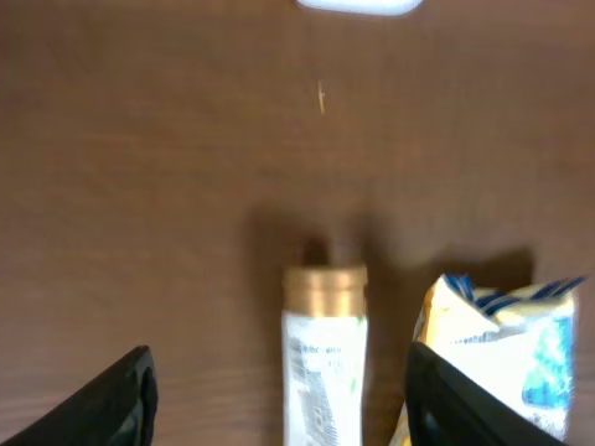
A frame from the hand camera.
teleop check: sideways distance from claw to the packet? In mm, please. 129 millimetres right
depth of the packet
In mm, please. 239 millimetres
